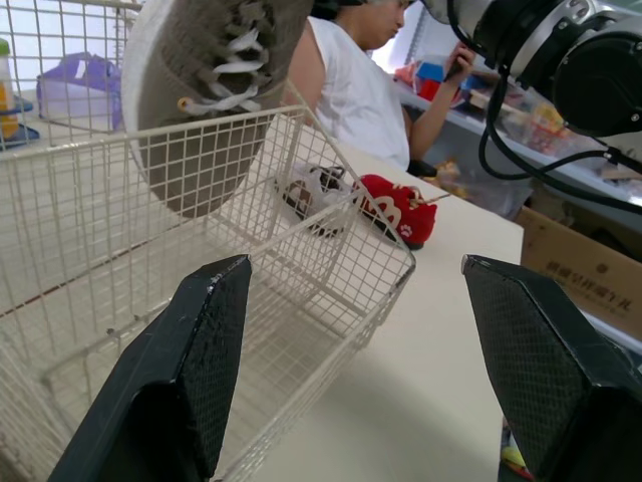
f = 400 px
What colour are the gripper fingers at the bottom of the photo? Black
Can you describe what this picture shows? A gripper's view of a table with a wire basket, a shoe above it, two small items beside it, and a seated person near cluttered shelves.
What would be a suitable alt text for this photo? A lace-up shoe hangs over a wire basket on a table, with gripper fingers in front and a person behind.
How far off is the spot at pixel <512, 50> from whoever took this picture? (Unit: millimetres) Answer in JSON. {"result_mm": 277}
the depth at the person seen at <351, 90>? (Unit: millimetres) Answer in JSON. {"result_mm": 985}
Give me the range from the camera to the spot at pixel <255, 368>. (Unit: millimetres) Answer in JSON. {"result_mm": 323}
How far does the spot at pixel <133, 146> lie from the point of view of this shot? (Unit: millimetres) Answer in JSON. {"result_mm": 235}
